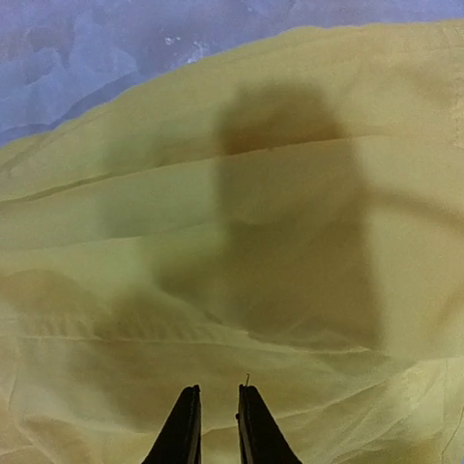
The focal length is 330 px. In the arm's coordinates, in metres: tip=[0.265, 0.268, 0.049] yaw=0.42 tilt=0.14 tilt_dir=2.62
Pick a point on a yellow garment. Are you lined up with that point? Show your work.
Yellow garment: pixel (292, 212)
Going straight down, the gripper lands at: (226, 322)
Gap right in the picture ≈ 0.025 m
Gap up in the picture ≈ 0.047 m
Picture right, in the arm's axes = (cos(yaw), sin(yaw)) = (cos(0.42), sin(0.42)) = (0.913, 0.408)
Picture up, in the arm's axes = (-sin(yaw), cos(yaw)) = (-0.408, 0.913)
Move = gap right × picture right + gap up × picture up = 0.025 × (0.913, 0.408) + 0.047 × (-0.408, 0.913) = (0.004, 0.053) m
Goal = tip + move = (0.265, 0.268) + (0.004, 0.053) = (0.269, 0.321) m
Length of the move = √(0.004² + 0.053²) = 0.053 m
Lined up (within 0.02 m)? 0.053 ≥ 0.02, so no
